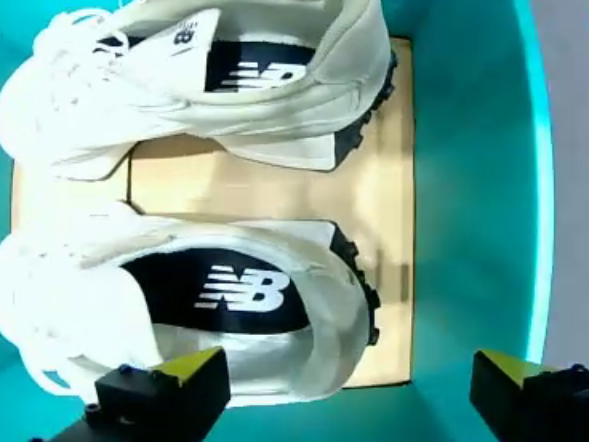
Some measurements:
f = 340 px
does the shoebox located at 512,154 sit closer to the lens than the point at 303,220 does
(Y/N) Y.
